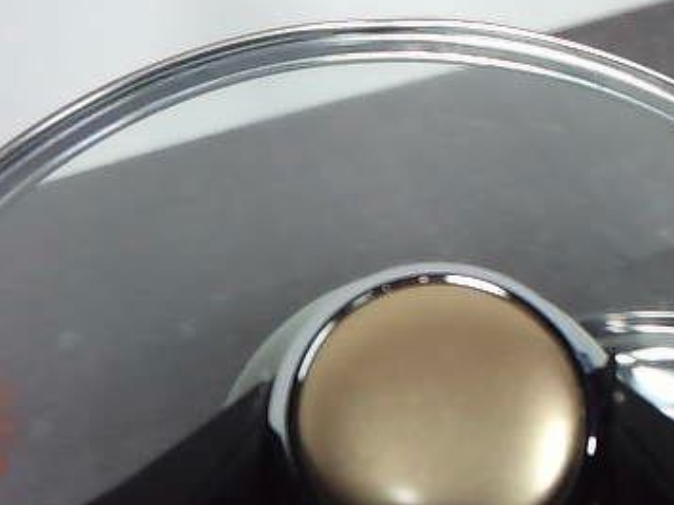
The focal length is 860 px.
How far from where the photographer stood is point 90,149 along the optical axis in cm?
20.9

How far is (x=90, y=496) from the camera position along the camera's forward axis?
0.591 feet

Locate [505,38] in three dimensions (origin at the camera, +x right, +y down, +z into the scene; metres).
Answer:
(0.040, -0.051, 0.201)

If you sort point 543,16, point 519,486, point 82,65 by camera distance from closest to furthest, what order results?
point 519,486
point 82,65
point 543,16

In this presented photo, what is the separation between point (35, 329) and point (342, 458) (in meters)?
0.128

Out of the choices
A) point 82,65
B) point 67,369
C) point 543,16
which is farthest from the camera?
point 543,16

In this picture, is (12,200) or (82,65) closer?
(12,200)

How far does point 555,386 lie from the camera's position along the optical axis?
0.338 ft

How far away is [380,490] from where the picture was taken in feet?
0.323

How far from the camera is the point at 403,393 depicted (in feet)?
0.338

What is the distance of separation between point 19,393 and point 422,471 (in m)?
0.125

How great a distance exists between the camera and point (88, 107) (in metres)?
0.206

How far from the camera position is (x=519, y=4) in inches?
30.12

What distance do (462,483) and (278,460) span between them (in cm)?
2.8

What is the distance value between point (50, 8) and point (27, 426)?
21.86 inches

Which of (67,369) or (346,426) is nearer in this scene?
(346,426)

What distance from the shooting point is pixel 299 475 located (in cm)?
10.5

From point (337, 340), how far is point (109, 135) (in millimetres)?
119

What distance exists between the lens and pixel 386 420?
10.2cm

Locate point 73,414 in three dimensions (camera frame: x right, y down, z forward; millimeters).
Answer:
(-55, 34, 192)

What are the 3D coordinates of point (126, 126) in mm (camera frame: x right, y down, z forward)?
(-49, -30, 209)

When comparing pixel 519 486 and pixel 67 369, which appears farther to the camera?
pixel 67 369

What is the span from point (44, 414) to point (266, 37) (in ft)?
0.317
